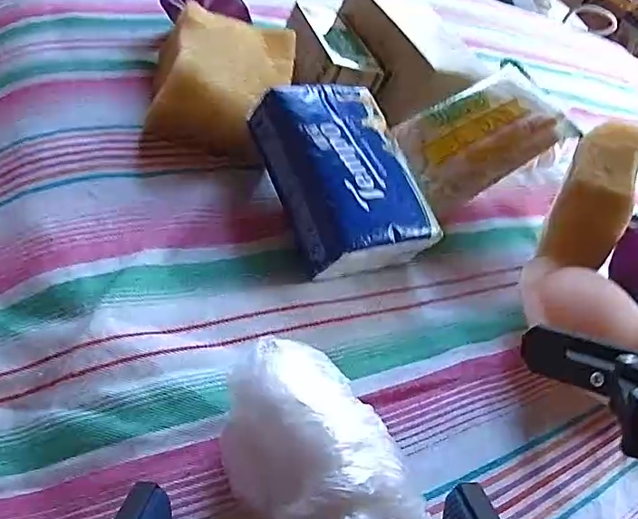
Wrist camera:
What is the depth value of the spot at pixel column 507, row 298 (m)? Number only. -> 0.241
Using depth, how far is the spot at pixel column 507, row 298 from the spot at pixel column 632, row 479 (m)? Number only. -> 0.099
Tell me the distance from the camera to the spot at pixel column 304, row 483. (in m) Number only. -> 0.119
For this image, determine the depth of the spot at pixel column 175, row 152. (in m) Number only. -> 0.222
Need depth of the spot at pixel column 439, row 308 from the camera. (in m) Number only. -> 0.220
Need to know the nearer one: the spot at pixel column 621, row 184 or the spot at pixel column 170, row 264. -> spot at pixel column 170, row 264
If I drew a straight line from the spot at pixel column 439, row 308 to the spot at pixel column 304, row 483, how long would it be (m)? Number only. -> 0.118
